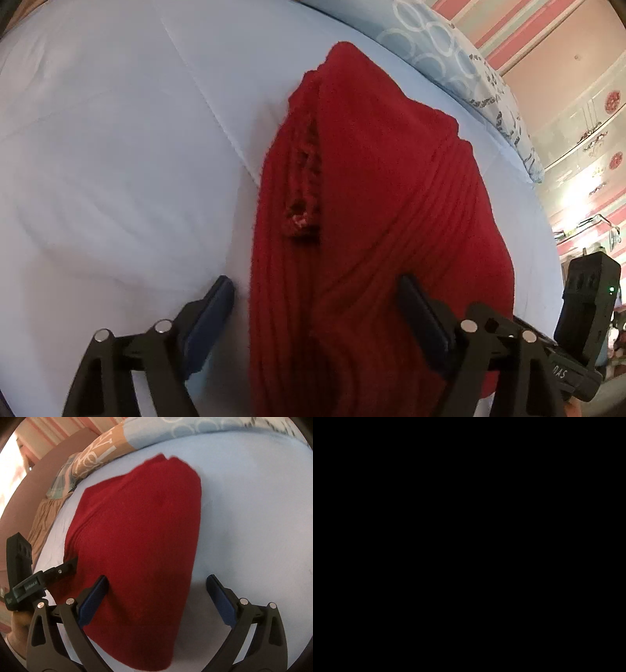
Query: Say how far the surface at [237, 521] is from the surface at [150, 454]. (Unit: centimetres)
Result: 37.7 cm
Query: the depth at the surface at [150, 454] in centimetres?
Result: 34.0 cm
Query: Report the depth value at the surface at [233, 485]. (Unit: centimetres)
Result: 14.5 cm
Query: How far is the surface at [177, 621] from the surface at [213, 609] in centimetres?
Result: 3.6 cm
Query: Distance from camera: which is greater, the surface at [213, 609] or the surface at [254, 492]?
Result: the surface at [254, 492]
